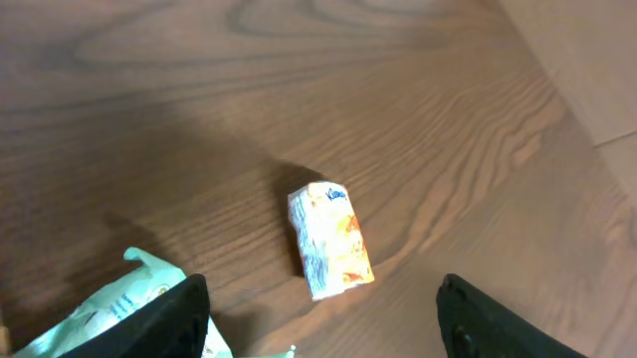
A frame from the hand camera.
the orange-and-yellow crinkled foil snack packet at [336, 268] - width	1.8 inches.
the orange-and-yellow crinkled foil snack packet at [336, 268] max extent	3.0 inches.
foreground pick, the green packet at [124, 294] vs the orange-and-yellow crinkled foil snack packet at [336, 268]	The green packet.
